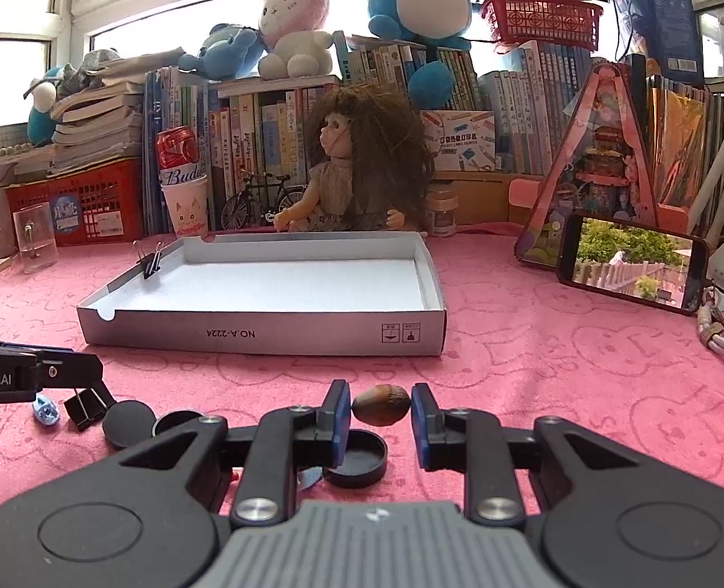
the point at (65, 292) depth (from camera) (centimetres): 42.0
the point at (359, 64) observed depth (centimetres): 62.0
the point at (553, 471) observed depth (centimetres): 7.0
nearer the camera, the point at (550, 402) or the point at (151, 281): point at (550, 402)
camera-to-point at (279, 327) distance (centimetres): 28.2
